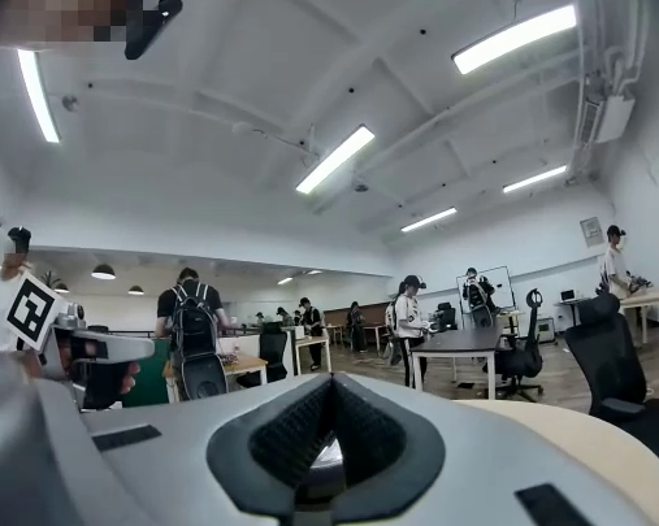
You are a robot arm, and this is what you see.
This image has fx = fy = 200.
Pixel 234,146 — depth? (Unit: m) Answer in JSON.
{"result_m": 2.685}
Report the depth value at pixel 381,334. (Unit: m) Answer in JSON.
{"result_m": 5.950}
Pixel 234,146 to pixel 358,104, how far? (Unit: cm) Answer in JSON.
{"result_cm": 191.6}
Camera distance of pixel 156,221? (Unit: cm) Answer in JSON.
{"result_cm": 235.6}
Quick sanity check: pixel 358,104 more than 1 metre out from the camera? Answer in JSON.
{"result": true}
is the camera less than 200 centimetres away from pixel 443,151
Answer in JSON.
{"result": false}
